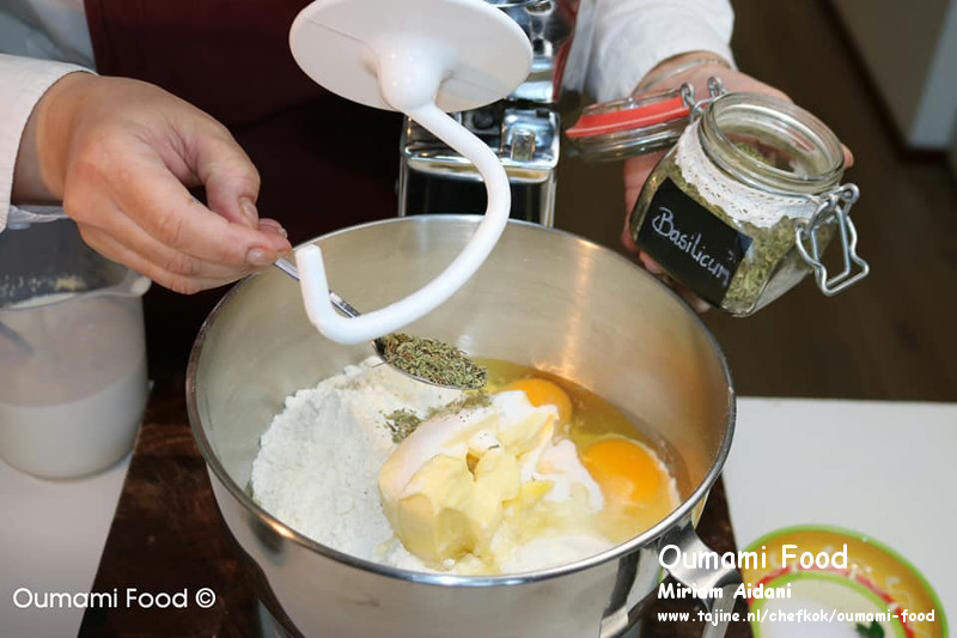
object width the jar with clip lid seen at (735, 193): 9.2 centimeters
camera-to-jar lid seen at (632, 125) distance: 64.2 centimeters
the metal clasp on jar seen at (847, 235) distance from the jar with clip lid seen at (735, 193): 5.4 centimeters
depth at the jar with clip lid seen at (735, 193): 59.3 centimeters
